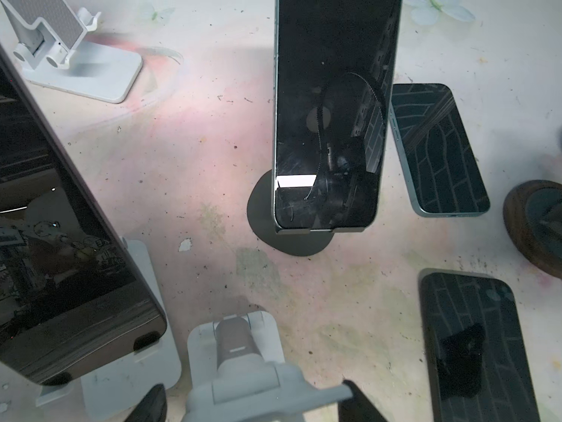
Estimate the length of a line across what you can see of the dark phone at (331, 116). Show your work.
Actual size ~ 6.8 cm
Edges: (275, 115), (387, 117)
Size in pixels = sqrt((387 - 275)**2 + (117 - 115)**2) = 112 px
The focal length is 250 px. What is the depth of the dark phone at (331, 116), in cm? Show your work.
Depth = focal length * actual size / size in pixels = 250 * 6.8 / 112 = 15.2 cm
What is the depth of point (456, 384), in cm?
18.5
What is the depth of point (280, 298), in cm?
20.5
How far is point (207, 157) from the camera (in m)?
0.247
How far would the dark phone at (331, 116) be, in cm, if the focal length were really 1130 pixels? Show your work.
Depth = focal length * actual size / size in pixels = 1130 * 6.8 / 112 = 68.6 cm
